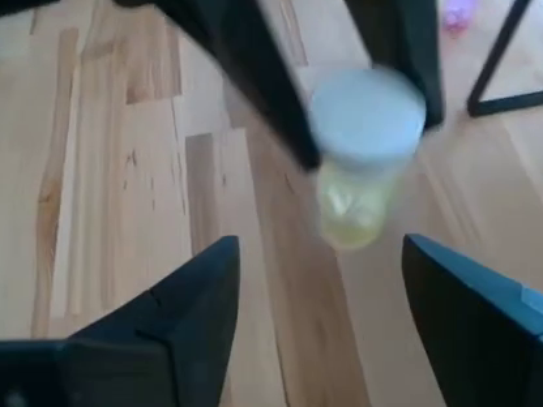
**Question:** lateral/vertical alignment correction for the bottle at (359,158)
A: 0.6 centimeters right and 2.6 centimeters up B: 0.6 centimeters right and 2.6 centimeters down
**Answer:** A

